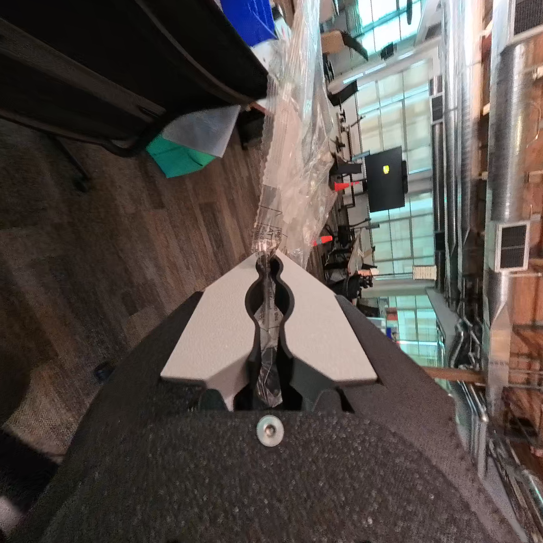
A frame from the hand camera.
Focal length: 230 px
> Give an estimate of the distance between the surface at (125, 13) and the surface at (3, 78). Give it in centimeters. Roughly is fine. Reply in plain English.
Taking depth into account, the surface at (125, 13) and the surface at (3, 78) are 43 centimetres apart.
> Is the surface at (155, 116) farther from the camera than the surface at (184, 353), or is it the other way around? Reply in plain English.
Of the surface at (155, 116) and the surface at (184, 353), the one farther from the camera is the surface at (155, 116).
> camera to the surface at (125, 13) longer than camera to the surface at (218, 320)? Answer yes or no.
yes
